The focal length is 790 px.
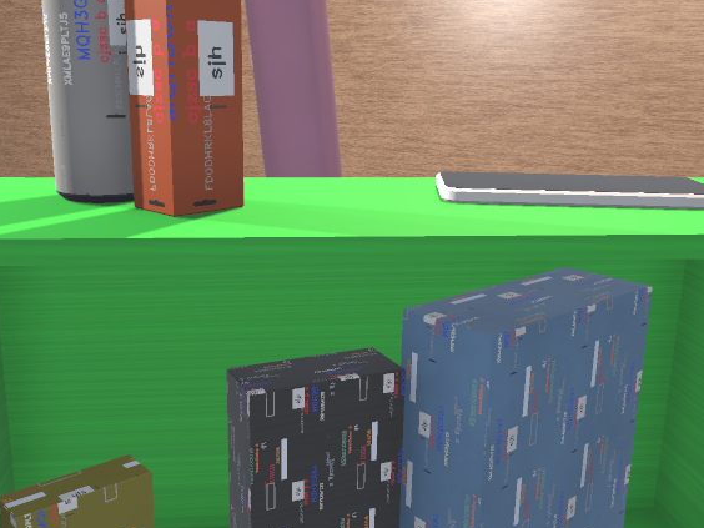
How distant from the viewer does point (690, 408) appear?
0.568 metres

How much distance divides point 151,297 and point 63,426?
0.113 meters

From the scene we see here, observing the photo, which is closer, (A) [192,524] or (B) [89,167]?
(B) [89,167]

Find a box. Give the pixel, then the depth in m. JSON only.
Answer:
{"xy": [521, 426], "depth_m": 0.424}

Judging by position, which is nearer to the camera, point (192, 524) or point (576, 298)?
point (576, 298)

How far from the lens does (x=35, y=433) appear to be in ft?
1.791

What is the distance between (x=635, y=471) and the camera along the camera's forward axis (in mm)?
612

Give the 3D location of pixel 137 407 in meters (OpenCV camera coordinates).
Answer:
(-0.150, 0.100, 0.551)

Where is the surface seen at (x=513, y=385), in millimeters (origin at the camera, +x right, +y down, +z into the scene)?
(83, 63, 411)

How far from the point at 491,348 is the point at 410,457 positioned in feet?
0.311

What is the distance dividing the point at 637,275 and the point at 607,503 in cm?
16.4

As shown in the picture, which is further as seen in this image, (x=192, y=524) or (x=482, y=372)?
(x=192, y=524)

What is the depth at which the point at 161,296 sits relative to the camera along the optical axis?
1.751 feet

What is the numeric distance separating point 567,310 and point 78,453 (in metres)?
0.349

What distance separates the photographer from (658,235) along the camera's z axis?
36.7cm

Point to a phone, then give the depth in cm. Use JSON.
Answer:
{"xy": [579, 190], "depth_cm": 44.1}

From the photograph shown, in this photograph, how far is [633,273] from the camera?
1.877ft

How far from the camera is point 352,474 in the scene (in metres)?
0.425

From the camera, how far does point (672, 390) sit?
0.593 meters
